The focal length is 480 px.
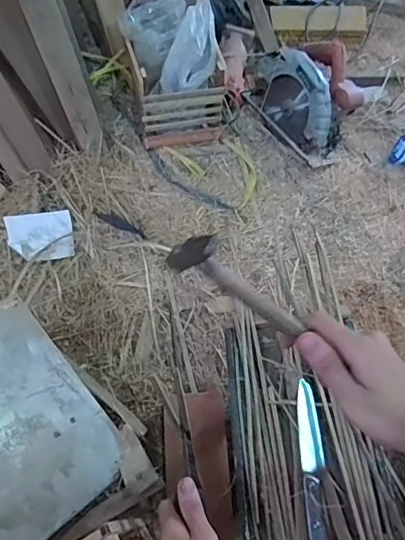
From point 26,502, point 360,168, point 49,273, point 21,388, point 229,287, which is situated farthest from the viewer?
point 360,168

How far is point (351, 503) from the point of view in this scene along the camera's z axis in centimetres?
50.8

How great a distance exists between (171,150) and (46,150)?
278 mm

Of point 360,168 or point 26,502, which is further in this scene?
point 360,168

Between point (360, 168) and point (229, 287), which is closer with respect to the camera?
point (229, 287)

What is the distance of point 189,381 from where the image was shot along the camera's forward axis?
0.867 m

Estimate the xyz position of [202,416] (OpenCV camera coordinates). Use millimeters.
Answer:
(0, 254, 820)

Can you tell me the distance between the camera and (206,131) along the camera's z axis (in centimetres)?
115.5

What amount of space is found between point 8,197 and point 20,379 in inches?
20.23

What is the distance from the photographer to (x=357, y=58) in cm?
127.4

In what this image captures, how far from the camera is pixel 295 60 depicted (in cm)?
104.1

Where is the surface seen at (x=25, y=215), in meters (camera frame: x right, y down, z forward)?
(-0.371, -0.115, 1.022)

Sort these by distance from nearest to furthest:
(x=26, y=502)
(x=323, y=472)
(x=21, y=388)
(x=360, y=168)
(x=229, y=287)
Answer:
1. (x=229, y=287)
2. (x=323, y=472)
3. (x=26, y=502)
4. (x=21, y=388)
5. (x=360, y=168)

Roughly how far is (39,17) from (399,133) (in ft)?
2.765

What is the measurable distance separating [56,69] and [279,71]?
1.580 ft

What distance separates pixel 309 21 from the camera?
125.4 centimetres

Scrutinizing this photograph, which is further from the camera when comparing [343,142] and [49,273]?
[343,142]

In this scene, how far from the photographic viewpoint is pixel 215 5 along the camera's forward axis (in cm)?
124.0

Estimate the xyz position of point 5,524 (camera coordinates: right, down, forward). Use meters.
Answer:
(-0.243, 0.316, 0.600)

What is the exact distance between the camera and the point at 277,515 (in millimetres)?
513

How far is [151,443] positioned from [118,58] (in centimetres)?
94.5

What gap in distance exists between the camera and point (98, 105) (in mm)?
1193

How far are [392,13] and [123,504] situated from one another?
4.556ft
